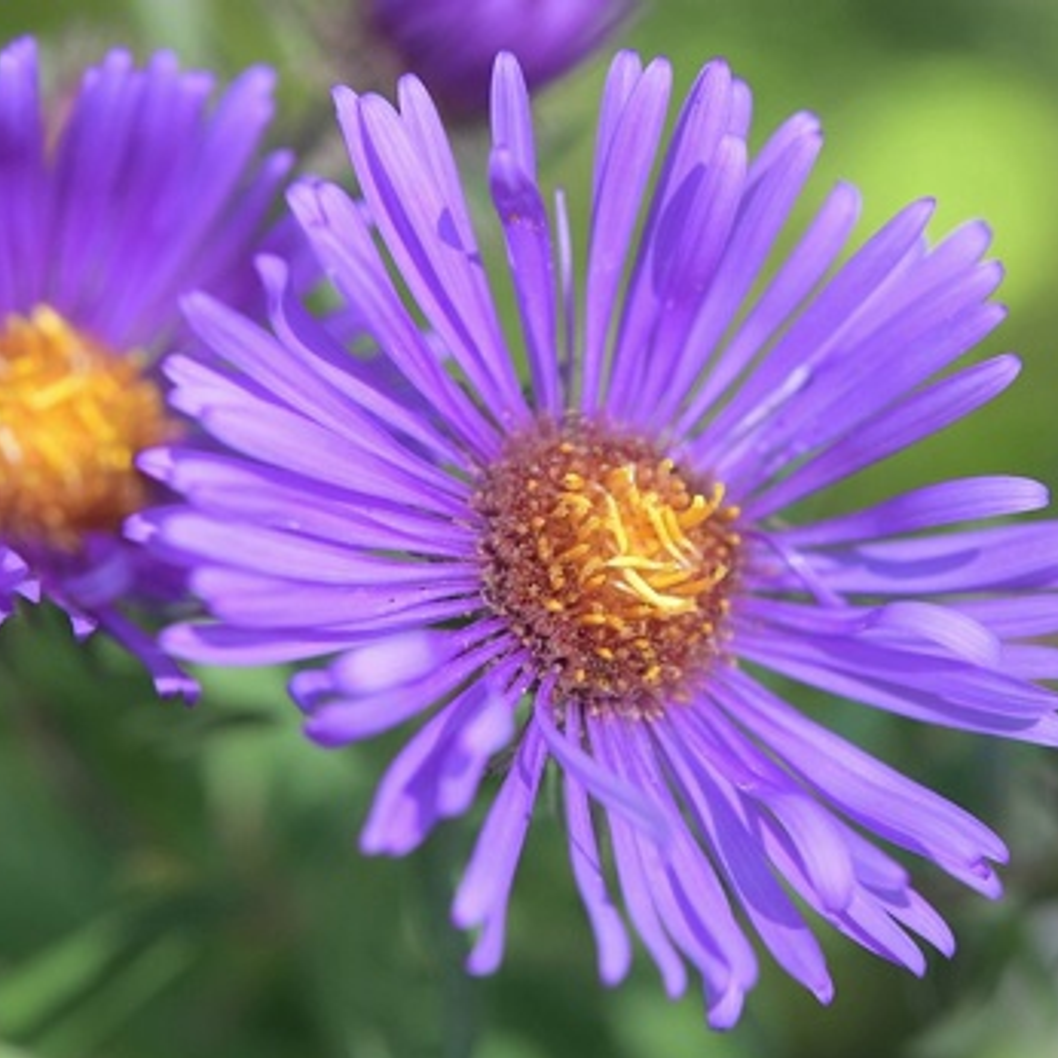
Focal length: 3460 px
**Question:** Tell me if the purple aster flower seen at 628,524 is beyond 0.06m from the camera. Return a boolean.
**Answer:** True

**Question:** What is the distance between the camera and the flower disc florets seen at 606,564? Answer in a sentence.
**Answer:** The camera sees the flower disc florets seen at 606,564 at a depth of 0.14m.

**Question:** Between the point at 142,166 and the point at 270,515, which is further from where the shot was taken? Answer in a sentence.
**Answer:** In this photo, of the point at 270,515 and the point at 142,166, the more distant one is the point at 142,166.

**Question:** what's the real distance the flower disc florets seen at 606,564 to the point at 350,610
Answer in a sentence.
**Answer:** The flower disc florets seen at 606,564 and the point at 350,610 are 0.02m apart.

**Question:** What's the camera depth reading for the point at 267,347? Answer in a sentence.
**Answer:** The point at 267,347 lies at roughly 0.12m from the camera.

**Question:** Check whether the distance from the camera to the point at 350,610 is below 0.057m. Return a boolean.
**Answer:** False

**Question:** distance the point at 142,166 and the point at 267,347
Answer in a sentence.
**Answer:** The point at 267,347 lies at a distance from the point at 142,166 of about 0.02m.

